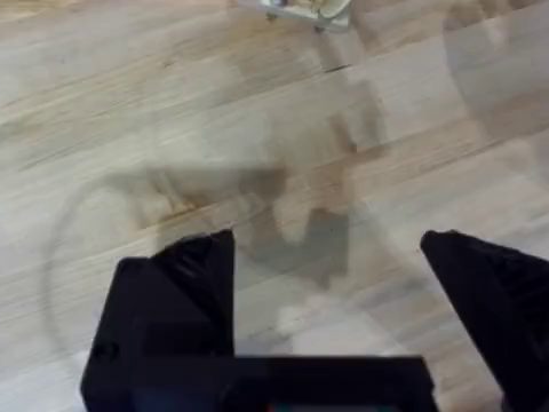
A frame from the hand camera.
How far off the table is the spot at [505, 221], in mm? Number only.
0
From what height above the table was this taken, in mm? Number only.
421
